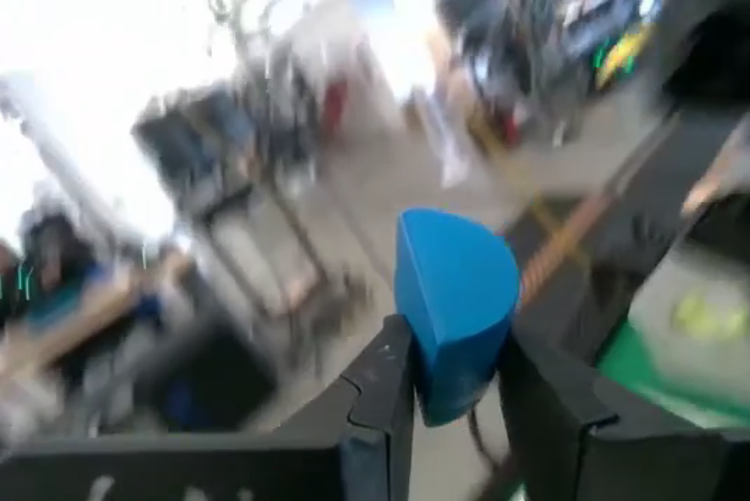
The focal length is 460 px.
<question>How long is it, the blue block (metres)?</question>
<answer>About 0.044 meters.</answer>
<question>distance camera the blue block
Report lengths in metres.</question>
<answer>I'd say 0.082 meters.</answer>
